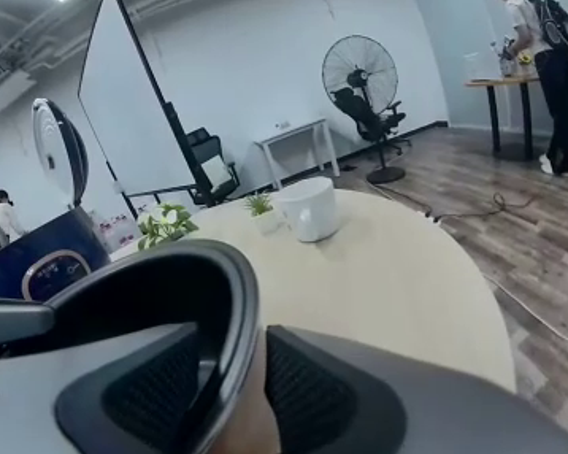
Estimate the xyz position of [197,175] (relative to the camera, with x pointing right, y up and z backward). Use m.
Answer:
(-0.311, 0.188, -0.814)

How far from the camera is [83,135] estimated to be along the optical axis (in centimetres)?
242.1

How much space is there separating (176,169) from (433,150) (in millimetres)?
3027

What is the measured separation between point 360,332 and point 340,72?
2.530 metres

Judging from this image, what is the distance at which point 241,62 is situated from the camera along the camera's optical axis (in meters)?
2.651

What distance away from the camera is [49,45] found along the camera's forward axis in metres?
1.507

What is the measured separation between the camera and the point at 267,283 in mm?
360

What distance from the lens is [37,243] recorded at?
0.268 metres

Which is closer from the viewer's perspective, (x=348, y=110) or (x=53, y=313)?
(x=53, y=313)

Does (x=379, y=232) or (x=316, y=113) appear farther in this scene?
(x=316, y=113)

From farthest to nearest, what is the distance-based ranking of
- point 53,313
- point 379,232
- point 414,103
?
point 414,103, point 379,232, point 53,313

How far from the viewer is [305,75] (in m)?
2.891

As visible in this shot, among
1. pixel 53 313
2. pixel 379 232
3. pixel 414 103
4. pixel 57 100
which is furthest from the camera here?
pixel 414 103

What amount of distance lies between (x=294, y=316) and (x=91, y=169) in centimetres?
367.4

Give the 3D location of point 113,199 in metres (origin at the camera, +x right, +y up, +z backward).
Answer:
(-2.413, 0.378, -2.836)

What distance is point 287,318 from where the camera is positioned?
28.6 centimetres

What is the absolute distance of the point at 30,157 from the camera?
2.260 metres

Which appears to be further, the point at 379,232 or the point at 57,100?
the point at 57,100

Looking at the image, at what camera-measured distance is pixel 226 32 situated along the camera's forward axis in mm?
2454

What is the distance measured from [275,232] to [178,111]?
2.951 meters

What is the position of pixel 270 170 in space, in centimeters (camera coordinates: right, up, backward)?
(-17.4, 77.9, -325.4)

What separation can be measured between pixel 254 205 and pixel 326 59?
2309mm

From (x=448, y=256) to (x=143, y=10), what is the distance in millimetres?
3344
